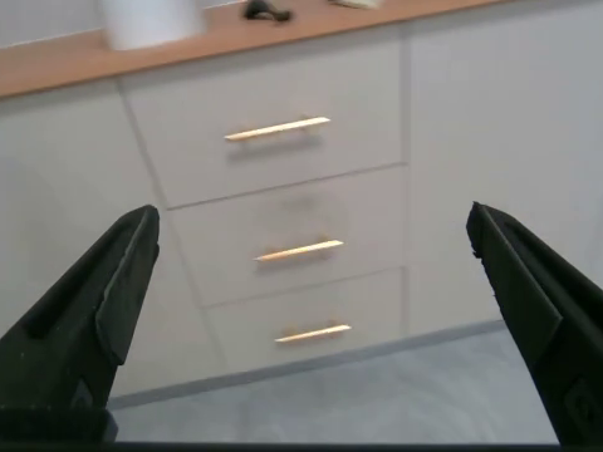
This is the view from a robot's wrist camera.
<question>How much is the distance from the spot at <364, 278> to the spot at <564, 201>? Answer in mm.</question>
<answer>418 millimetres</answer>
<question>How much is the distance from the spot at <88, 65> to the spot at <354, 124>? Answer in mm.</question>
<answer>385 millimetres</answer>
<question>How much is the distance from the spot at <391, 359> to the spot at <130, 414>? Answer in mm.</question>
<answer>640 millimetres</answer>
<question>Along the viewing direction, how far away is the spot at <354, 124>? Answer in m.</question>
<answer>0.643 metres</answer>
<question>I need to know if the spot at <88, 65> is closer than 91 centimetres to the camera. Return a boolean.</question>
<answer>True</answer>
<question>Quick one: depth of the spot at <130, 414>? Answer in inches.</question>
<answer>37.9 inches</answer>
